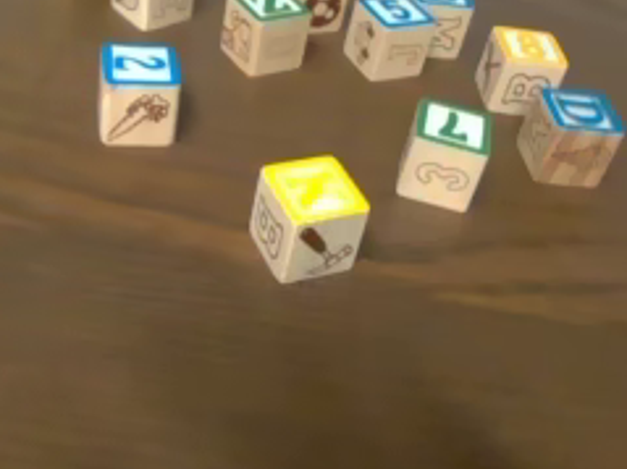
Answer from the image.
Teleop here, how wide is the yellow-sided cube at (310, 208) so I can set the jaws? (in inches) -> 1.8
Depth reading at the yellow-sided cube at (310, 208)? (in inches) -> 11.5
